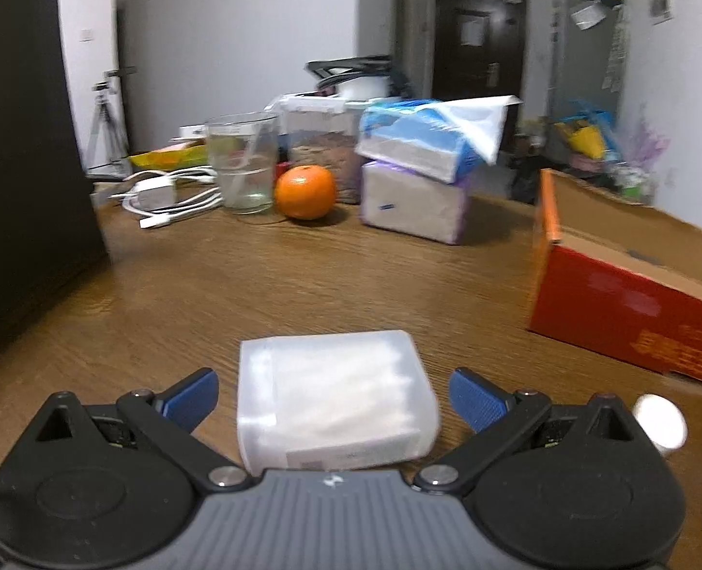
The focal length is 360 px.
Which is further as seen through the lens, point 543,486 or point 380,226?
point 380,226

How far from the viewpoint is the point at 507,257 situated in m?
0.327

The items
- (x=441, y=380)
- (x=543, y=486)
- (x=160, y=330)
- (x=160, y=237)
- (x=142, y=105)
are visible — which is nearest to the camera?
(x=543, y=486)

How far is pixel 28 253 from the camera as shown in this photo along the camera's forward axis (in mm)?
217

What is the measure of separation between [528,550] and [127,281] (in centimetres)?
32.6

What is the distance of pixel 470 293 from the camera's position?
0.908 feet

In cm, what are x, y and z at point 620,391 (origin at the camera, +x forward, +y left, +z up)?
(18.7, -18.3, -7.2)

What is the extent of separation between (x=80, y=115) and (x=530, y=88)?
4.498m

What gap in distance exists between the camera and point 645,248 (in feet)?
1.106

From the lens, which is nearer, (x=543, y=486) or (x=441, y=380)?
(x=543, y=486)

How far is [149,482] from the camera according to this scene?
5.1 cm

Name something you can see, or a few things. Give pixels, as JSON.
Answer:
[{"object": "glass", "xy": [242, 162]}, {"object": "black box", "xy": [12, 162]}]

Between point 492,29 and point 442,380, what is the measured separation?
4633 mm

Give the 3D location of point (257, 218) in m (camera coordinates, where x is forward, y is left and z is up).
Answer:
(0.377, 0.100, 0.071)

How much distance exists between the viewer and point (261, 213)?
1.279 ft

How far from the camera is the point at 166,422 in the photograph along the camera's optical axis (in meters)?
0.075

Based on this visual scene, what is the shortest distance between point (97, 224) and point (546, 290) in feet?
1.282

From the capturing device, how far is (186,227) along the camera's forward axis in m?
0.360
